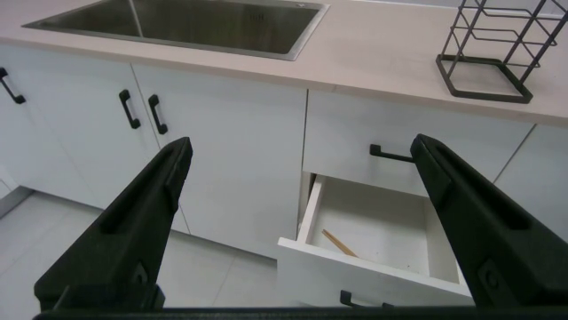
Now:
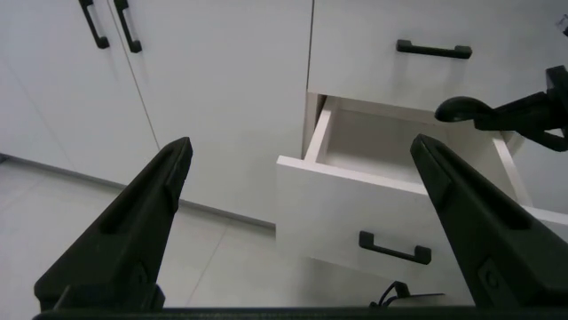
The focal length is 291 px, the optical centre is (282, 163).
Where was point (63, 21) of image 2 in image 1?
[103, 106]
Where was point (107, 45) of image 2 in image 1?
[139, 125]
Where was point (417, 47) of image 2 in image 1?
[385, 153]
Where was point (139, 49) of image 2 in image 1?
[166, 130]
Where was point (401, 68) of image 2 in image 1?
[374, 165]
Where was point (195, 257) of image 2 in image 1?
[207, 285]
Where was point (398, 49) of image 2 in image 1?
[371, 152]
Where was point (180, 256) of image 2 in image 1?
[194, 284]
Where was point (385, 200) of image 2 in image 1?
[357, 275]
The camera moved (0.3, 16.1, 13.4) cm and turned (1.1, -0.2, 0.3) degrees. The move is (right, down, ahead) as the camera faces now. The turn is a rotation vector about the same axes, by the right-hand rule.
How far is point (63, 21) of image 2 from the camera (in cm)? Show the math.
Same point in image 1: (103, 106)
Lens distortion: small
Without the rotation = (103, 106) rotated by (-1.1, 0.2, -0.3) degrees = (105, 113)
Shift in y = 113 - 21 = 92 px
Pixels from centre = 113 - 163 = -50 px
Depth = (focal length * move down - pixels from centre * move ahead) / shift = (291 * 16.1 - (-50) * 13.4) / 92 = (4685.1 - (-670)) / 92 = 5355.1 / 92 = 58.2 cm
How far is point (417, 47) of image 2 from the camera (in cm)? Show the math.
Same point in image 1: (385, 153)
Lens distortion: small
Without the rotation = (385, 153) rotated by (-1.1, 0.2, -0.3) degrees = (386, 158)
Shift in y = 158 - 47 = 111 px
Pixels from centre = 158 - 163 = -5 px
Depth = (focal length * move down - pixels from centre * move ahead) / shift = (291 * 16.1 - (-5) * 13.4) / 111 = (4685.1 - (-67)) / 111 = 4752.1 / 111 = 42.8 cm
